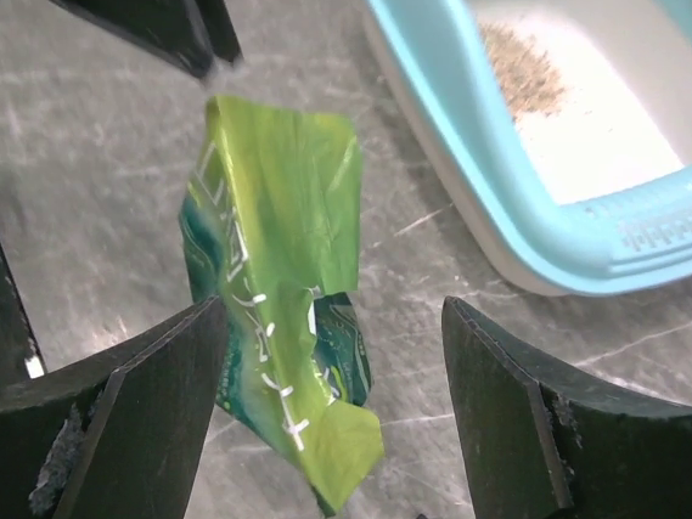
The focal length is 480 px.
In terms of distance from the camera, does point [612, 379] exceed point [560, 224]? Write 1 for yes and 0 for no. 1
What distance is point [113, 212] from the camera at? 46.7 centimetres
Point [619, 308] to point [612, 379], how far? 7.4 centimetres
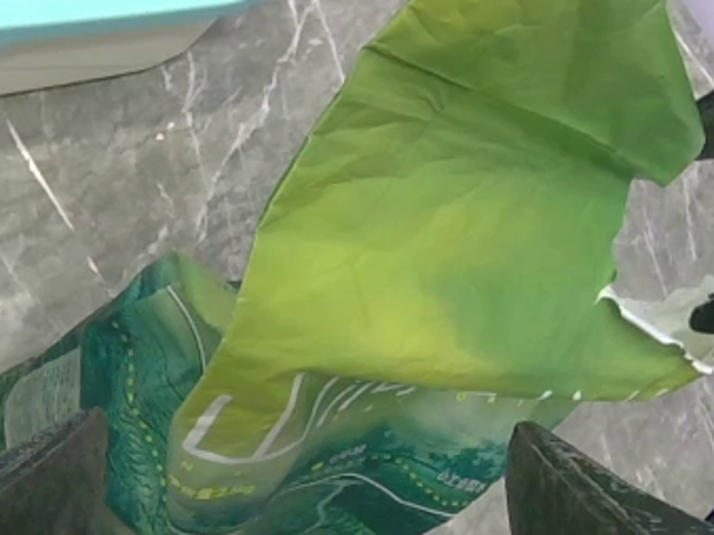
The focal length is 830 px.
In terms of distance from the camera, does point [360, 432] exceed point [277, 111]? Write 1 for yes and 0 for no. 0
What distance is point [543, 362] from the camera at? 23.4 centimetres
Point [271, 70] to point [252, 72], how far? 1.3 centimetres
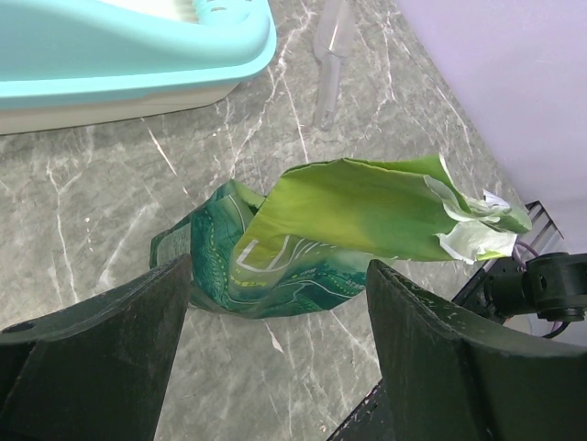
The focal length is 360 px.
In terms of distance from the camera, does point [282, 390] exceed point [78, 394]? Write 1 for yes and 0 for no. 1
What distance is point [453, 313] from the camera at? 8.9 centimetres
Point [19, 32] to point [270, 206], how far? 21.8 centimetres
